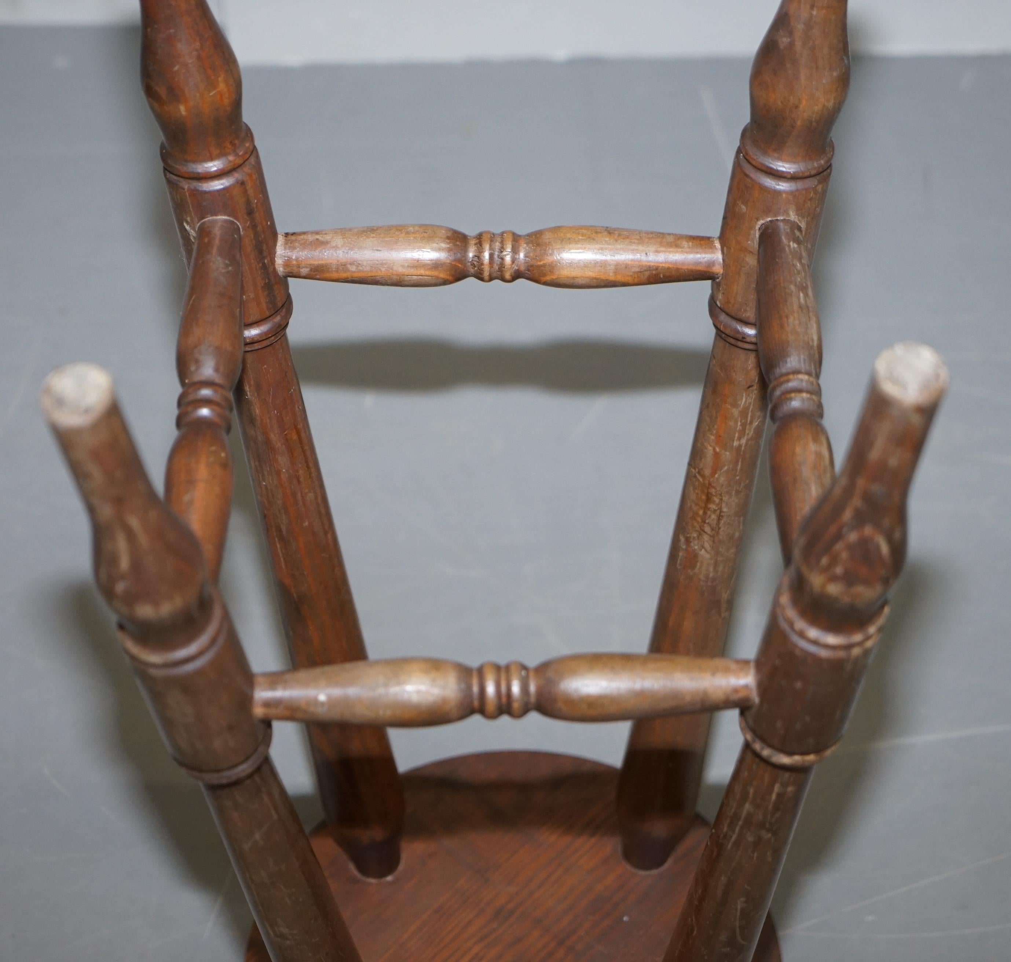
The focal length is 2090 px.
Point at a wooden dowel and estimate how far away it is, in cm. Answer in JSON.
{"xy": [504, 691], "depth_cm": 87.6}
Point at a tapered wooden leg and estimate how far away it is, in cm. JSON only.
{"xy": [318, 604], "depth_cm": 109.7}
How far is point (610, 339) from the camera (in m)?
1.619
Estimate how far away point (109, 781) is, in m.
1.345
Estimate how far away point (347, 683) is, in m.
0.862
